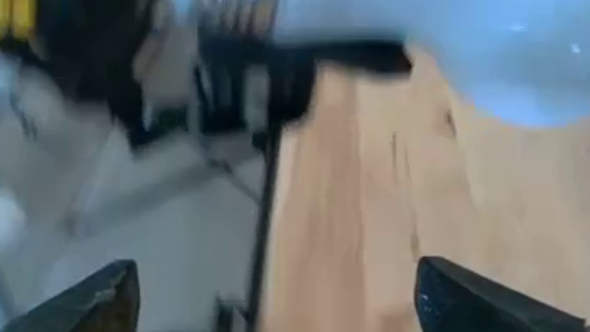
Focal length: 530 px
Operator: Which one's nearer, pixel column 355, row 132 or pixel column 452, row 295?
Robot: Pixel column 452, row 295.
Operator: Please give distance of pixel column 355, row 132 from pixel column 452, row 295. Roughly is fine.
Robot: 454 mm.
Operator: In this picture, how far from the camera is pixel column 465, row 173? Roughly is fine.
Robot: 430 mm.
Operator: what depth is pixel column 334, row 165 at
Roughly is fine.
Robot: 533 mm.
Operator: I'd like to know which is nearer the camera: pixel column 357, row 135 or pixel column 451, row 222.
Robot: Pixel column 451, row 222.
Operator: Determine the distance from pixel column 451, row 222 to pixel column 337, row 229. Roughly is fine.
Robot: 102 mm.
